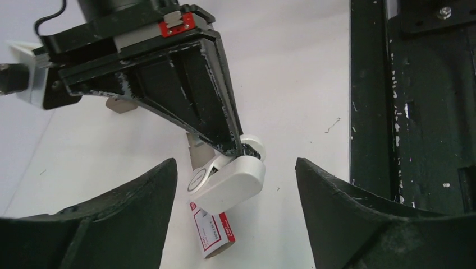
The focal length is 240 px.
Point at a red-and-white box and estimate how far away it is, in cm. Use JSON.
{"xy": [212, 227], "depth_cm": 25.5}
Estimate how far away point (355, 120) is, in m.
0.248
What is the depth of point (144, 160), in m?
0.377
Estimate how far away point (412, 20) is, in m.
0.253
